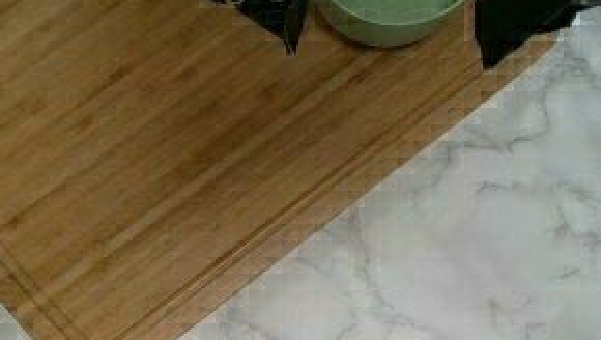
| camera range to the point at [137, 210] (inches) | 16.7 |
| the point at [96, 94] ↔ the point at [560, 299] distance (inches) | 13.5 |
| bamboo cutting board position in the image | [160, 144] |
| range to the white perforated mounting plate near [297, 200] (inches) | not in frame |
